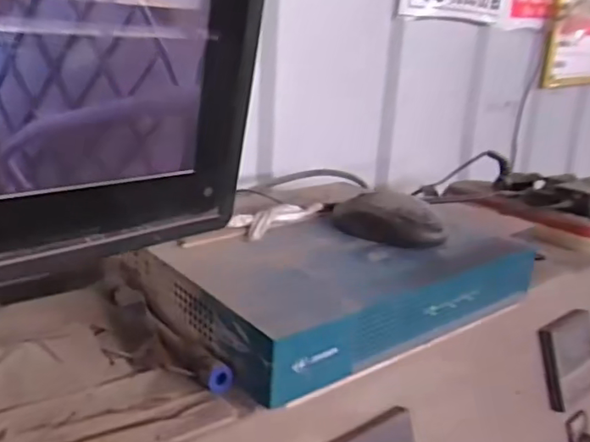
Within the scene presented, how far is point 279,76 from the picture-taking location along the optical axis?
861mm

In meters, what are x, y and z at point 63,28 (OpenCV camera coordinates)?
(-0.103, -0.085, 0.255)

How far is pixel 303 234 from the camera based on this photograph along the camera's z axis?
42.9 cm

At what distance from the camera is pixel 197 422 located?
0.293 metres

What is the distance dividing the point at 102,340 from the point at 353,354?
0.504 feet

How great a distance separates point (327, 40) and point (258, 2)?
20.55 inches

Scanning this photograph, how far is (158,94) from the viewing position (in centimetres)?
30.1

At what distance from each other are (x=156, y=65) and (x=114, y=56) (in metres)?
0.023

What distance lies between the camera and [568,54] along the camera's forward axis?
1.007 metres

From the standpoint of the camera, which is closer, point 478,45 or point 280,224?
point 280,224

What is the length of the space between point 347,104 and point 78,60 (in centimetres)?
58.4

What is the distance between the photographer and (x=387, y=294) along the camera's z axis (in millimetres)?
360

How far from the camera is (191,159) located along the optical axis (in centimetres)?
33.2

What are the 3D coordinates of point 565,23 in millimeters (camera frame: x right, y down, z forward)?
(440, -322, 936)

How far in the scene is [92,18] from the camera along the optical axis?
0.859 feet

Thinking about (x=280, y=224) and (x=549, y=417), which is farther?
(x=549, y=417)

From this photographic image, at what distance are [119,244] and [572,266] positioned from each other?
0.387 meters

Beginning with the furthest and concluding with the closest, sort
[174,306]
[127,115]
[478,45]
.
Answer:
[478,45], [174,306], [127,115]

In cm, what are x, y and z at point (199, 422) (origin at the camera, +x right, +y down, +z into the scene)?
(-4.9, 10.3, 29.3)

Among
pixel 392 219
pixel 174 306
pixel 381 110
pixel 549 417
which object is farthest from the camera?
pixel 381 110

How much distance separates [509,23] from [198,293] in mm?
767

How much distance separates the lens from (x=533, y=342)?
0.487m

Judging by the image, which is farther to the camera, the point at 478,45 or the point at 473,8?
the point at 478,45
